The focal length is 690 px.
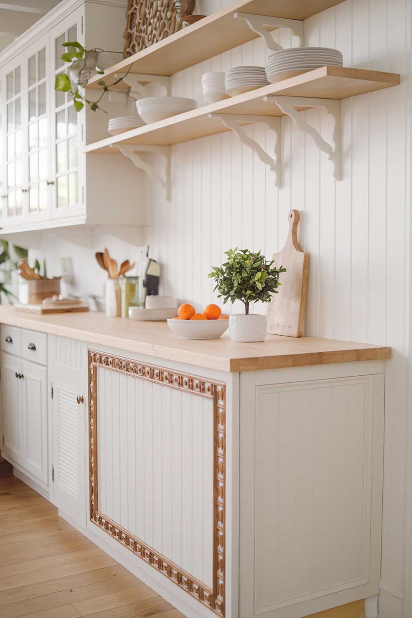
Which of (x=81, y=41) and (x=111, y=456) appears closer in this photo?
(x=111, y=456)

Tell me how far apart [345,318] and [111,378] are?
94 cm

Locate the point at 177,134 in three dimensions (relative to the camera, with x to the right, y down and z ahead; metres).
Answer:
(-0.12, -0.77, 3.00)

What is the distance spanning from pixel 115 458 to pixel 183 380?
63 cm

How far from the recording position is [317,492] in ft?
6.83

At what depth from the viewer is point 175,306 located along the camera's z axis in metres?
3.28

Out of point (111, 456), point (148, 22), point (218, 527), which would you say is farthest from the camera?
point (148, 22)

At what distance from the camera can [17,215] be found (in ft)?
14.3

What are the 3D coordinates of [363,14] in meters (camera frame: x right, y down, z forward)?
(0.51, -0.95, 2.20)

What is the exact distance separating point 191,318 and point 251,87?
83 centimetres

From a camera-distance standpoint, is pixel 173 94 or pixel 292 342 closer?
pixel 292 342

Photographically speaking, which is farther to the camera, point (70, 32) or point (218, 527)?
point (70, 32)

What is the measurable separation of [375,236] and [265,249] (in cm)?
59

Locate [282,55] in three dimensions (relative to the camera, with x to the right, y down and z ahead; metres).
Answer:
(0.24, -0.78, 2.12)

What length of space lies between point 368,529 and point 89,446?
1197mm

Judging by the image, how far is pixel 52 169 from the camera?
3.80 metres

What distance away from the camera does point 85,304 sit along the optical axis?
4285 mm

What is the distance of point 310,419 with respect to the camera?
6.75 feet

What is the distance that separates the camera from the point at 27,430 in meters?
3.52

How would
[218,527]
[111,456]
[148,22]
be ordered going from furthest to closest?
1. [148,22]
2. [111,456]
3. [218,527]

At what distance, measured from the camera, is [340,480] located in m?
2.12

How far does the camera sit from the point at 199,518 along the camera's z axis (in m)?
2.10

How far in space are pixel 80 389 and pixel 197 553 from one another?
3.36ft
